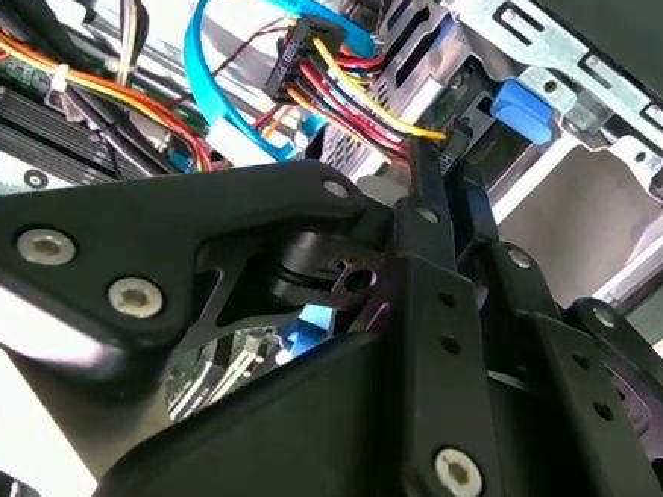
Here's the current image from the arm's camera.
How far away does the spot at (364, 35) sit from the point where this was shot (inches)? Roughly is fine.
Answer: Roughly 8 inches.
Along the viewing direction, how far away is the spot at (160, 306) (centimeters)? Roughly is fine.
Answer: Close to 7 centimeters.
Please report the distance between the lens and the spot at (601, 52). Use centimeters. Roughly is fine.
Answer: 13 centimeters or so.
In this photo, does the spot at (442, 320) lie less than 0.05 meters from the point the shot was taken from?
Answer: No
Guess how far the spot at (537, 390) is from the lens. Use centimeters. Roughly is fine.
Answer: It's 9 centimeters away.
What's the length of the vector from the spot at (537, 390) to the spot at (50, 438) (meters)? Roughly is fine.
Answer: My estimate is 0.07 meters.
